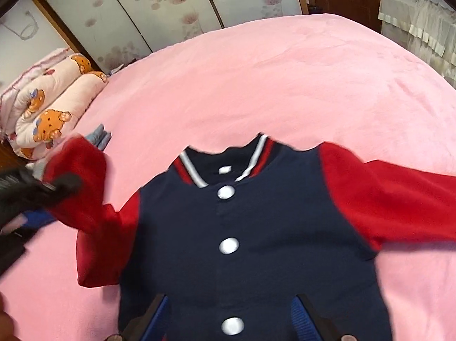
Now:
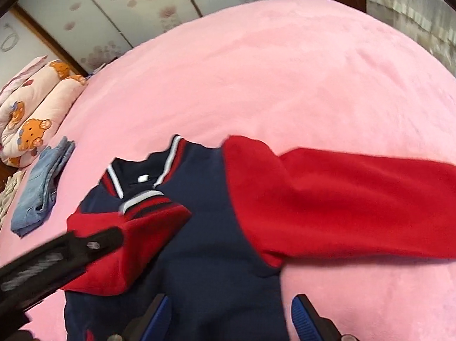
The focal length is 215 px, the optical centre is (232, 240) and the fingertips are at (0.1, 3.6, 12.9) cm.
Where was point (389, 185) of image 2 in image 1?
[437, 194]
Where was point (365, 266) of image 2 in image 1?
[430, 251]
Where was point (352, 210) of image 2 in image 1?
[420, 210]
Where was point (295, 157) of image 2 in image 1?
[377, 167]
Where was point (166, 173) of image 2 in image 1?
[252, 167]
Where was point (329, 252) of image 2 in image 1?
[414, 239]
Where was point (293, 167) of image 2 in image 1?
[378, 175]
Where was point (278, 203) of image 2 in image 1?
[372, 201]
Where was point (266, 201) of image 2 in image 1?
[363, 199]
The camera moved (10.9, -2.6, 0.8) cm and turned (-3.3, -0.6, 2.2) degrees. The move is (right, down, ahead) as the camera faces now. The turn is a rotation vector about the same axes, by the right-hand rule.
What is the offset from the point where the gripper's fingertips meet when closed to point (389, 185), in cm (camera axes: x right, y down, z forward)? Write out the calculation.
Match in image 1: (437, 194)
Lens distortion: too large to triangulate
Estimated depth ~ 14.5 cm
Right of the camera ~ 13.5 cm
Down from the camera ~ -4.7 cm
From the fingertips = (right, down, depth) - fingertips = (13.5, -4.7, 14.5) - (0.1, 3.6, 12.9) = (13.4, -8.3, 1.6) cm
Between the fingers? no
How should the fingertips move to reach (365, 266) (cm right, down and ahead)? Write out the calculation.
Match in image 1: (430, 251)
Lens distortion: too large to triangulate
Estimated depth ~ 14.6 cm
Right of the camera ~ 10.5 cm
Down from the camera ~ 2.1 cm
From the fingertips = (right, down, depth) - fingertips = (10.5, 2.1, 14.6) - (0.1, 3.6, 12.9) = (10.4, -1.5, 1.7) cm
Between the fingers? no
